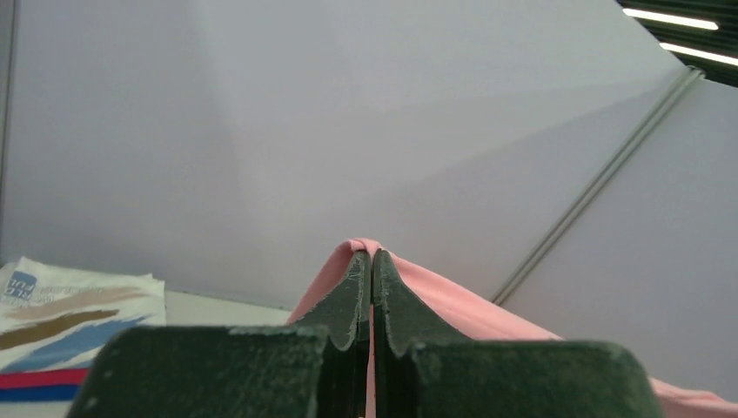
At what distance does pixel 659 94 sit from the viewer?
0.899 metres

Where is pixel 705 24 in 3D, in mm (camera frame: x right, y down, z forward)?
(1792, -1020, 2024)

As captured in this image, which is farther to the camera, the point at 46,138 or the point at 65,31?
the point at 46,138

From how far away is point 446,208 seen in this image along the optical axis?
921 millimetres

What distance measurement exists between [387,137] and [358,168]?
0.089 metres

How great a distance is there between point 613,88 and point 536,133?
203 millimetres

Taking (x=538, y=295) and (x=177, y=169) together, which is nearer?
(x=177, y=169)

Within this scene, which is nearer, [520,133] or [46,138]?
[46,138]

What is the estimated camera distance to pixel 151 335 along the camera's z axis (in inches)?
1.34

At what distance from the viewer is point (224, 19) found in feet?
1.919

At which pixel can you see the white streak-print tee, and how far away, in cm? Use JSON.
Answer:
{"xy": [74, 305], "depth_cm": 61.1}

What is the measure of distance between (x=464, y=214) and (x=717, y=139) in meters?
0.561

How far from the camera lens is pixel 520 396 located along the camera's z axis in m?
0.031

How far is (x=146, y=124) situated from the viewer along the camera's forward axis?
0.639 meters

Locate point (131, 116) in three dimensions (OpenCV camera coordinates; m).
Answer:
(-0.410, -0.162, 0.626)

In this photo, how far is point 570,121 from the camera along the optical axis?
87.4 centimetres

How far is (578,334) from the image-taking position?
3.095 feet

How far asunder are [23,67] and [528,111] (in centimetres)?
90.5
